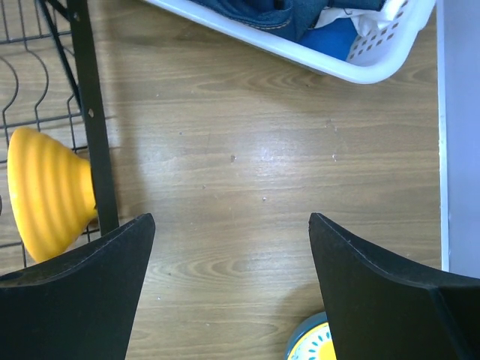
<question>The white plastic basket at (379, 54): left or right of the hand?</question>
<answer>right</answer>
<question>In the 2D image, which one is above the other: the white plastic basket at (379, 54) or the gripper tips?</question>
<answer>the white plastic basket at (379, 54)</answer>
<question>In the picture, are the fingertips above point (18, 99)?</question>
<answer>no</answer>
